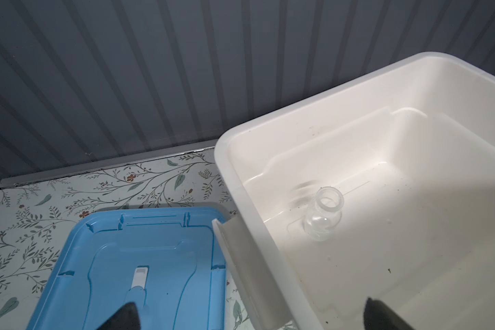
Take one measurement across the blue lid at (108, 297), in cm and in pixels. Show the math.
Actual size ~ 24.6 cm
Edge pixels: (40, 297), (224, 297)
Apparent size = 224 - 40 = 184 px
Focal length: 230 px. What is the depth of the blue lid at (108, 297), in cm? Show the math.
Depth = focal length * actual size / apparent size = 230 * 24.6 / 184 = 30.8 cm
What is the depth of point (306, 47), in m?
0.395
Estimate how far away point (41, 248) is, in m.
0.362
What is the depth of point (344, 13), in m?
0.365
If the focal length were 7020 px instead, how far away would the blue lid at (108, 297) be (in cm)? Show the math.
Depth = focal length * actual size / apparent size = 7020 * 24.6 / 184 = 938.5 cm
